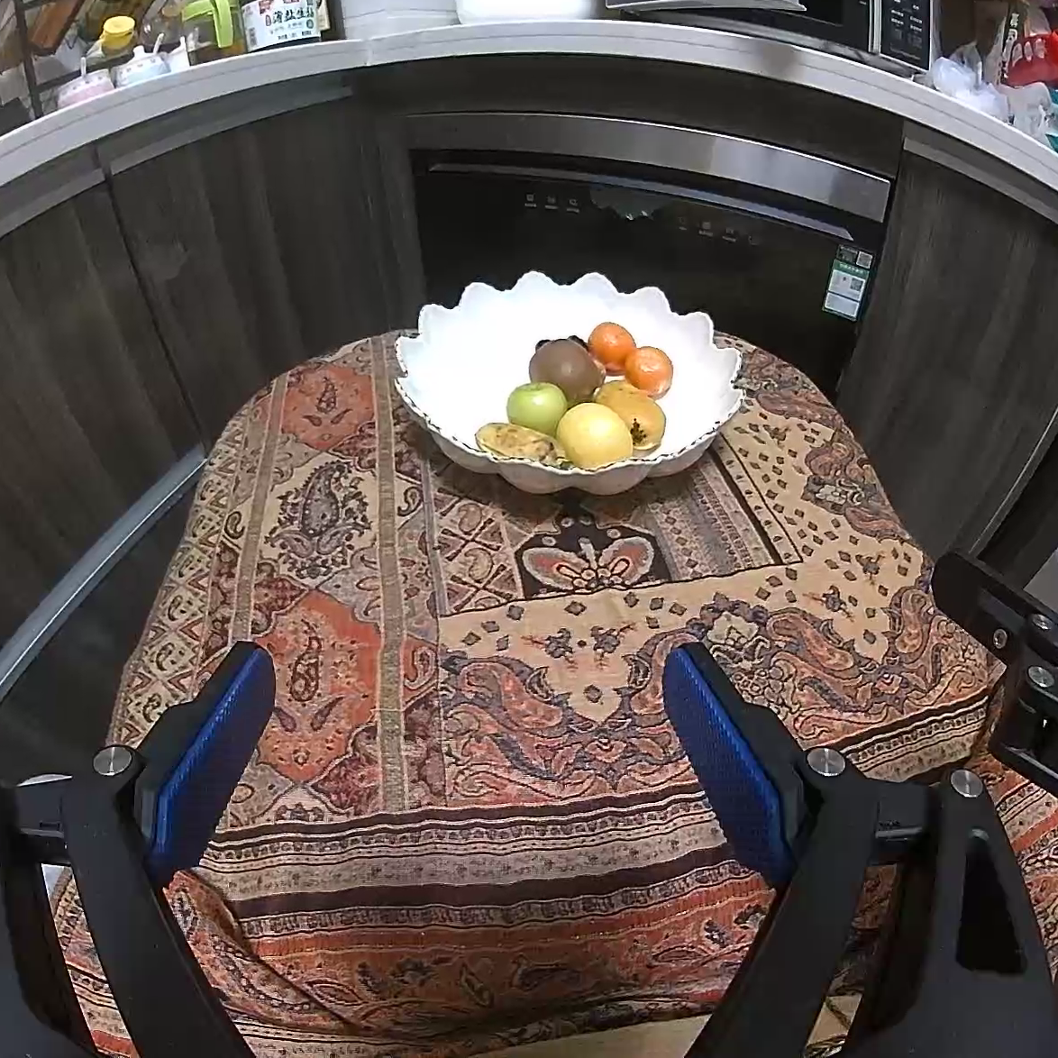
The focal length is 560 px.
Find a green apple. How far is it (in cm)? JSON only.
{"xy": [535, 407], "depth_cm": 41.5}
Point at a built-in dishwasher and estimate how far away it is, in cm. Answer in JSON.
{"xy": [645, 246], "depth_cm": 58.8}
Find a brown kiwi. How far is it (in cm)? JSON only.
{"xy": [565, 368], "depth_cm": 44.4}
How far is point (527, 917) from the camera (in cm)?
21.1
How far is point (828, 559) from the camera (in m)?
0.342
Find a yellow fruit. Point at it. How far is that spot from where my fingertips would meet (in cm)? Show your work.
Where the fingertips would meet: at (465, 643), depth ≈ 13.1 cm
Yellow fruit: at (594, 434), depth ≈ 37.8 cm
Forward = object depth - fingertip depth = 37.8 - 13.1 = 24.7 cm
Right of the fingertips ≈ 8.9 cm
Down from the fingertips ≈ -7.9 cm
Straight-line distance = √(forward² + right² + down²) = √(24.7² + 8.9² + (-7.9)²) = 27.4 cm
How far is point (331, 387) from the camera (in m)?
0.538
